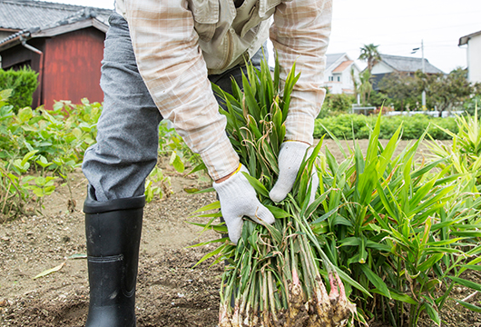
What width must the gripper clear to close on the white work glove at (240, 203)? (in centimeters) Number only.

8.9

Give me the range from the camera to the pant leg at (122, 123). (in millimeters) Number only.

1339

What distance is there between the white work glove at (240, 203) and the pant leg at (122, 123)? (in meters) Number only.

0.354

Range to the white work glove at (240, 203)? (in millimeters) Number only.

1283

